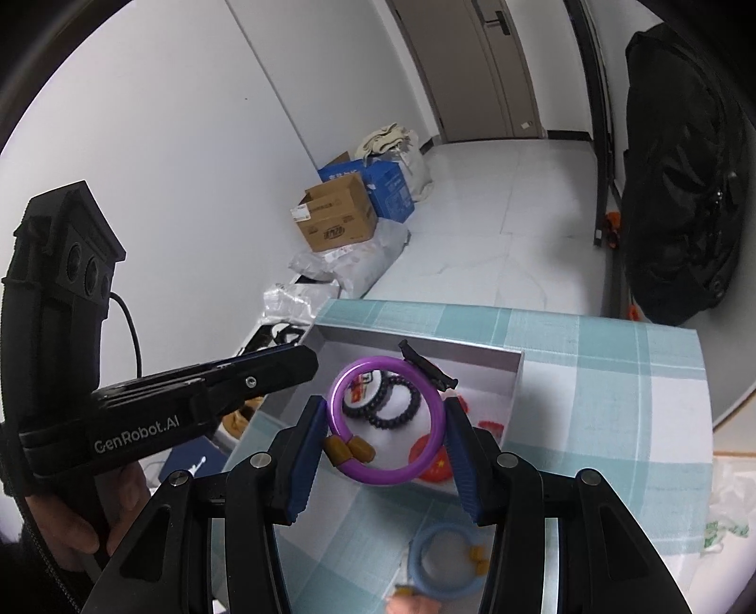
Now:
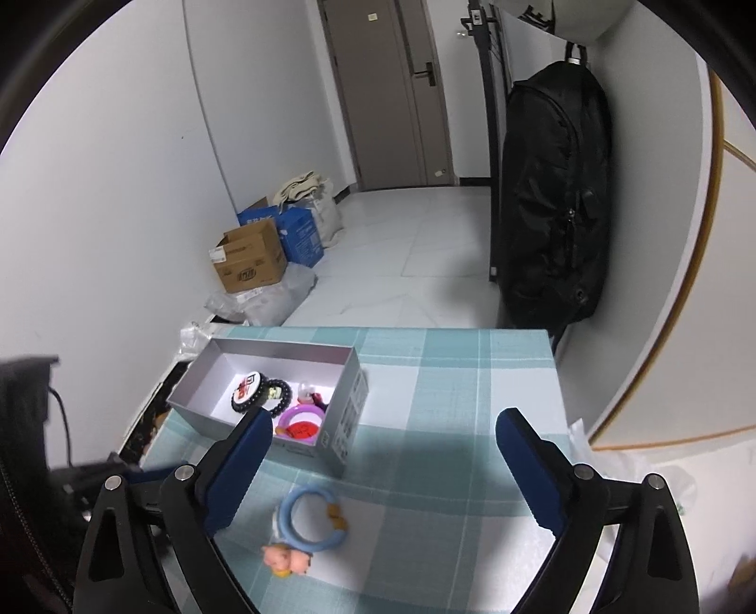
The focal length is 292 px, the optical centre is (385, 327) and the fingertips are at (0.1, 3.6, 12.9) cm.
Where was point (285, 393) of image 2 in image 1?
[413, 395]
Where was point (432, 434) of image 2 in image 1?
[593, 459]
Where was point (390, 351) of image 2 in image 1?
[541, 344]
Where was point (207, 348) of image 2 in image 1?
[307, 334]
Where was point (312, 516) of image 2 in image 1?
[449, 558]
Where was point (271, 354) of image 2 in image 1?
[394, 347]
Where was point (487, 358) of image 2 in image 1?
[647, 362]
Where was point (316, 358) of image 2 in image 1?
[463, 358]
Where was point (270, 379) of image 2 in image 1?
[393, 376]
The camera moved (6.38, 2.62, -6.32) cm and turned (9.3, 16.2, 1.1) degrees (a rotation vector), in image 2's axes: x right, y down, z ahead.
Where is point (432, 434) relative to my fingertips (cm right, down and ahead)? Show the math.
Match in image 1: (593, 459)
Lens distortion: too large to triangulate
Estimated depth ≈ 23.4 cm
Right of the camera ≈ 4.0 cm
Down from the camera ≈ 9.1 cm
From the fingertips = (right, down, depth) − fingertips = (4.0, 9.1, 23.4) − (0.1, 3.6, 12.9) = (3.9, 5.5, 10.5) cm
Between the fingers? no
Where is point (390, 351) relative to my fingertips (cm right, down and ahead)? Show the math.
Match in image 1: (541, 344)
Lens distortion: too large to triangulate
Estimated depth ≈ 32.0 cm
Right of the camera = (x − centre x) × depth / focal length = (390 − 385) × 32.0 / 292 = 0.5 cm
Down from the camera = (y − centre y) × depth / focal length = (351 − 327) × 32.0 / 292 = 2.6 cm
From the fingertips = (right, down, depth) − fingertips = (0.5, 2.6, 32.0) − (0.1, 3.6, 12.9) = (0.4, -1.0, 19.1) cm
Between the fingers? no
